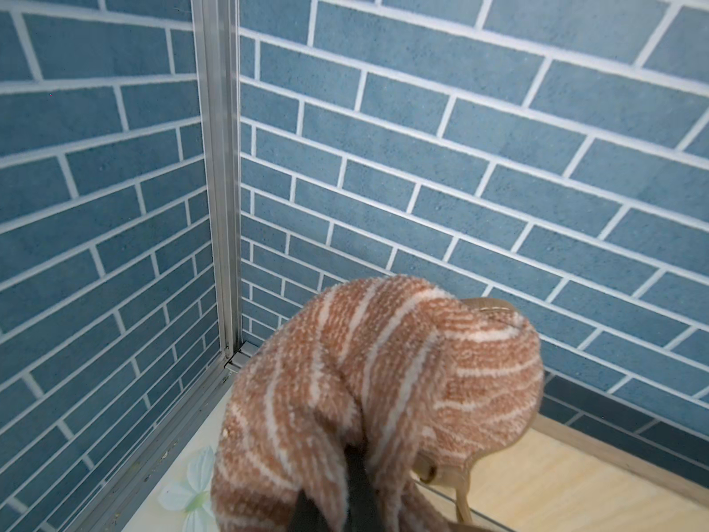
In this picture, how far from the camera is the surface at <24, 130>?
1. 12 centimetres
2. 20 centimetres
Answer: 2
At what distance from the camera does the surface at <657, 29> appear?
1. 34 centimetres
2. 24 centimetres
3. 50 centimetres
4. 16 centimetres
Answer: 2
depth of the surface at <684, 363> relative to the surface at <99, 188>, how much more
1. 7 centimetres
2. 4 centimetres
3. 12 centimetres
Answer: 1
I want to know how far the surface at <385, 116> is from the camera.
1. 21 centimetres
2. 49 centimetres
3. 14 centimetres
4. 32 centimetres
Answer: 4
